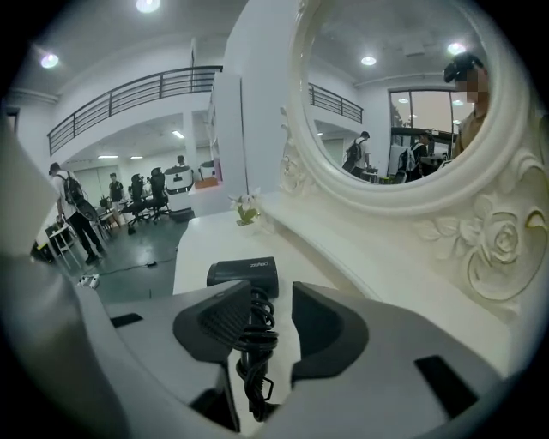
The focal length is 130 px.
How far from the camera would you say the spot at pixel <225, 210> is? Round it.
138 cm

How far from the camera would you say the spot at pixel <221, 257> is? Round it.
36 cm

How far from the camera would you say the spot at pixel <194, 154> is? Round it.
270 cm

How far from the camera would you say the spot at pixel <231, 172> is? Round it.
125 cm

How far from the camera would you say the spot at pixel <218, 122> is? Round it.
99 cm

How far from the camera would you say the spot at pixel <244, 183> is? Round it.
136 cm

Checking: how far is the spot at pixel <225, 210> from the spot at pixel <218, 122>? Round it.
90 cm

So how far is the spot at pixel <227, 135> from the spot at pixel <244, 183>? Round it.
51 cm

